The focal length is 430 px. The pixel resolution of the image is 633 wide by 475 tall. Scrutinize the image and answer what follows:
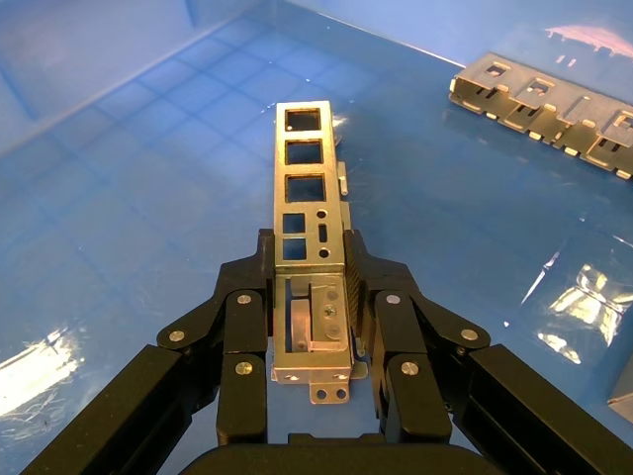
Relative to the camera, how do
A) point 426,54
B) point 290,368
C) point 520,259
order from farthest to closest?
1. point 426,54
2. point 520,259
3. point 290,368

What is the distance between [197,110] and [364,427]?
0.631 ft

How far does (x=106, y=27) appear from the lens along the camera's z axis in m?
0.244

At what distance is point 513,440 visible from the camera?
0.310 feet

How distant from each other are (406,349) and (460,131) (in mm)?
164

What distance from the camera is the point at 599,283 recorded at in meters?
0.179

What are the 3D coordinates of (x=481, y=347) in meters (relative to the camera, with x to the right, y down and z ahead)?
(0.039, 0.027, 0.106)

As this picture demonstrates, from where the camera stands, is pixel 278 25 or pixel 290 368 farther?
pixel 278 25

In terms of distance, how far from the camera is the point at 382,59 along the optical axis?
271 millimetres

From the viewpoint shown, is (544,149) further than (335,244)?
Yes

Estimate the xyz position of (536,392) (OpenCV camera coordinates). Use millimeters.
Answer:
(46, 33, 93)

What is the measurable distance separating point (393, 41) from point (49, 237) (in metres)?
0.234

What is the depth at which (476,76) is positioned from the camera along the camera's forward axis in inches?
9.28

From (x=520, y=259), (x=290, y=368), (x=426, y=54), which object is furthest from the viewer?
(x=426, y=54)

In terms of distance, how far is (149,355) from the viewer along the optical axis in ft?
0.319

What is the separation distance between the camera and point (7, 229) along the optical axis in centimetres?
20.2

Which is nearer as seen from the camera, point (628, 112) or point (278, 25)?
point (628, 112)

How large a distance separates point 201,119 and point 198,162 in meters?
0.035

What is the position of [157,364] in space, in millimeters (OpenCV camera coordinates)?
(-36, 29, 94)

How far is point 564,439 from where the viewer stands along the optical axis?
82mm

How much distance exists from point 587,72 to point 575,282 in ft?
0.372

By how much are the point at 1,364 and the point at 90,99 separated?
164 millimetres

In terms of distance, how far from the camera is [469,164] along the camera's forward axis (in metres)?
0.219
